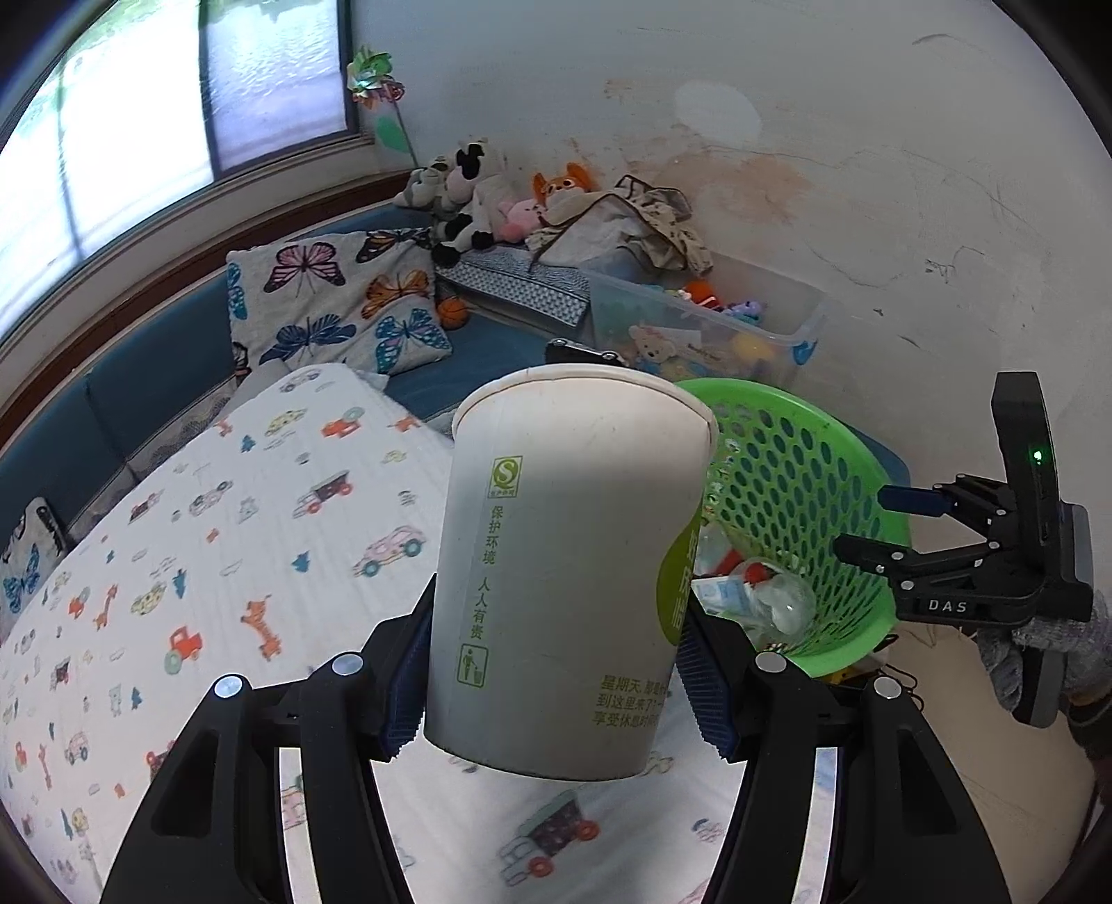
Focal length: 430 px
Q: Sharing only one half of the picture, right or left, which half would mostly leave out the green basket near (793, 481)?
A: left
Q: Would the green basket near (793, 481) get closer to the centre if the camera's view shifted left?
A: no
